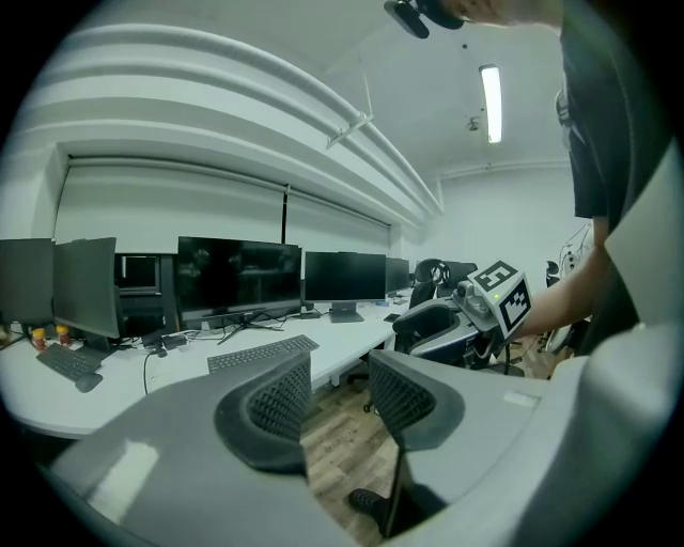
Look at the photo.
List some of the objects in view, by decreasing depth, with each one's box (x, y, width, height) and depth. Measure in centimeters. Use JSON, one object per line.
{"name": "black computer monitor", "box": [386, 257, 24, 38], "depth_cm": 156.7}
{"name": "black computer monitor", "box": [305, 252, 81, 71], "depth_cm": 103.1}
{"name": "gray computer keyboard", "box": [207, 335, 113, 38], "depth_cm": 65.1}
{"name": "black computer monitor", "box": [175, 237, 126, 86], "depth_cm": 60.9}

